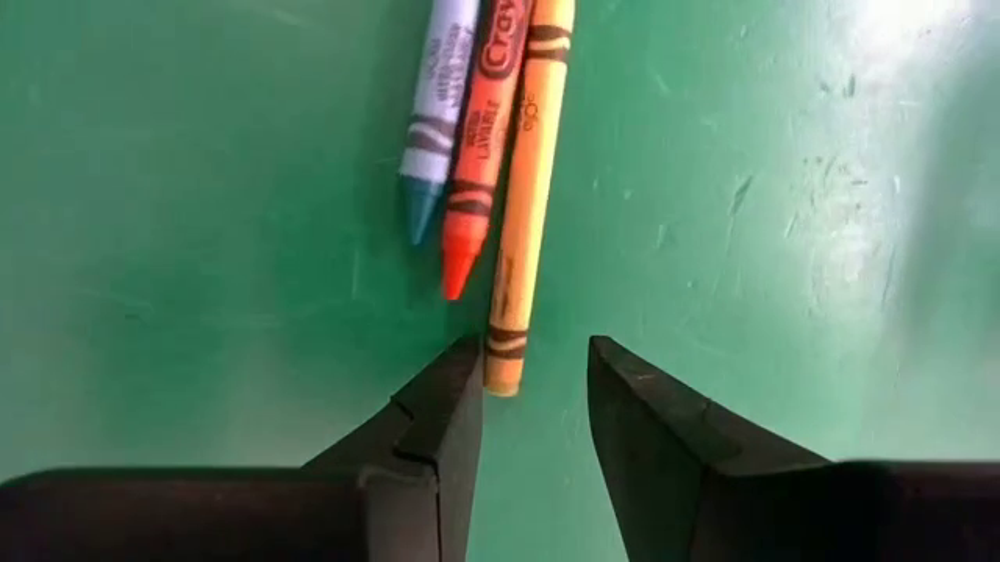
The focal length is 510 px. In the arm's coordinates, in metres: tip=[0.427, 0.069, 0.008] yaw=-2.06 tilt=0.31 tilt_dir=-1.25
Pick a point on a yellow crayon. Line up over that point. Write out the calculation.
Yellow crayon: pixel (527, 188)
Where the gripper would land: (535, 351)
Offset right in the picture ≈ -0.005 m
Offset up in the picture ≈ 0.037 m
Picture right, in the arm's axes = (cos(yaw), sin(yaw)) = (cos(-2.06), sin(-2.06)) = (-0.470, -0.883)
Picture up, in the arm's axes = (-sin(yaw), cos(yaw)) = (0.883, -0.470)
Move = offset right × picture right + offset up × picture up = -0.005 × (-0.470, -0.883) + 0.037 × (0.883, -0.470) = (0.035, -0.013) m
New position = tip + move = (0.427, 0.069) + (0.035, -0.013) = (0.462, 0.056) m
Distance to move = √(0.035² + (-0.013)²) = 0.037 m
Lined up to begin with (within 0.02 m)? 0.037 ≥ 0.02, so no
